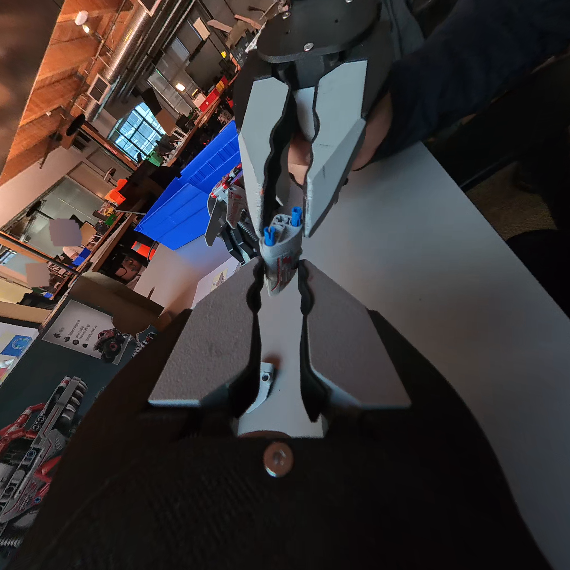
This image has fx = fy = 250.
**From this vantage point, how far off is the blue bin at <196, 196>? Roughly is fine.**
45 cm.

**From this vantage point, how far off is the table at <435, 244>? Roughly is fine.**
18 cm.

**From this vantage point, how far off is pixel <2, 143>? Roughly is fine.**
380 cm.

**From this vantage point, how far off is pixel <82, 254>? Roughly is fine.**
380 cm.

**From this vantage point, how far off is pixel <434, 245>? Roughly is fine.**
18 cm.

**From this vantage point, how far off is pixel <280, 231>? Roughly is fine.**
12 cm.

